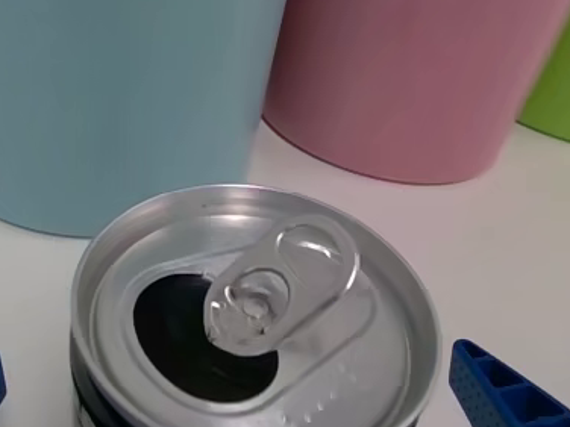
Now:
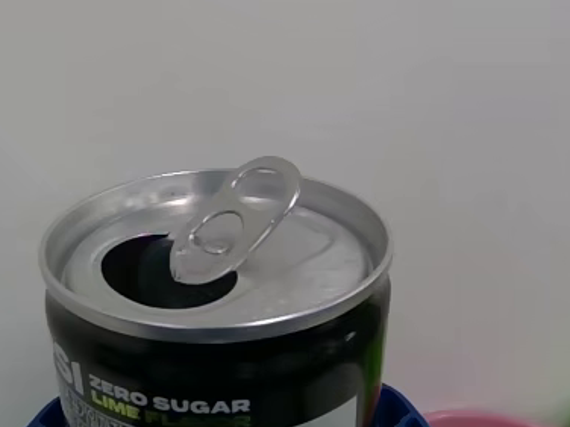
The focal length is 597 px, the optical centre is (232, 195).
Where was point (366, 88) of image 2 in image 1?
out of view
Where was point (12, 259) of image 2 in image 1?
out of view
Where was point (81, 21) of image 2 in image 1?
out of view
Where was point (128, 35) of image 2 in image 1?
out of view
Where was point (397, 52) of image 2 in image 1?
out of view
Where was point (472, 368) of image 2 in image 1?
out of view
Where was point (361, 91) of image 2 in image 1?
out of view
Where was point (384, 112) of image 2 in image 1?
out of view
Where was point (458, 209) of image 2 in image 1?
out of view
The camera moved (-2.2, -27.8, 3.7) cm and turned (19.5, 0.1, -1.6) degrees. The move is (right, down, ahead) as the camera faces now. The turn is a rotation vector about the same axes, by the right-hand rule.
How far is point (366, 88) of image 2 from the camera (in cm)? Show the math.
In image 1: out of view, so can't triangulate
Depth ≈ 23.9 cm
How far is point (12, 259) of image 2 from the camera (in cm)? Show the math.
In image 1: out of view, so can't triangulate
Depth ≈ 20.7 cm
